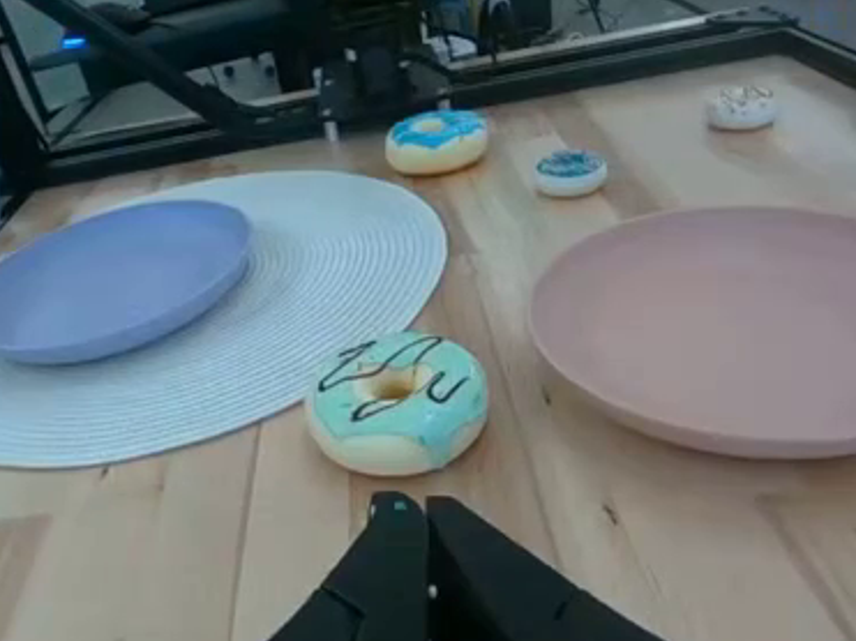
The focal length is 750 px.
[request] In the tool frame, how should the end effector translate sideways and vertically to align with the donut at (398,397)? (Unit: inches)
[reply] right 0.4; down 2.5
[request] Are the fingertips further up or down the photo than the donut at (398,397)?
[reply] down
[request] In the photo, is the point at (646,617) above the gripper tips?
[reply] no
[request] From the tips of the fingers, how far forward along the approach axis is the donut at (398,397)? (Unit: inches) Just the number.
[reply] 8.4
